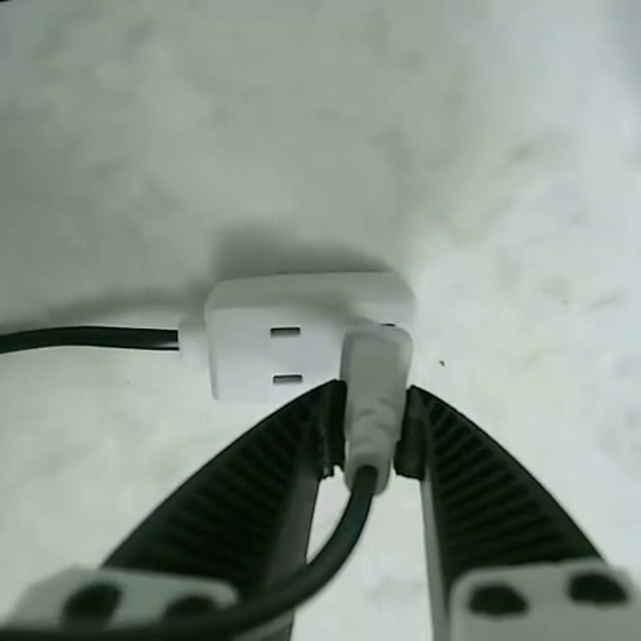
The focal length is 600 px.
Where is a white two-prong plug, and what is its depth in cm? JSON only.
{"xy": [377, 363], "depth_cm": 12.1}
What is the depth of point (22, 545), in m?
0.166
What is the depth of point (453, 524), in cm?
9.3
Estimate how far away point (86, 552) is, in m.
0.169
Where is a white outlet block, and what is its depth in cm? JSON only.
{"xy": [302, 350], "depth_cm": 14.3}
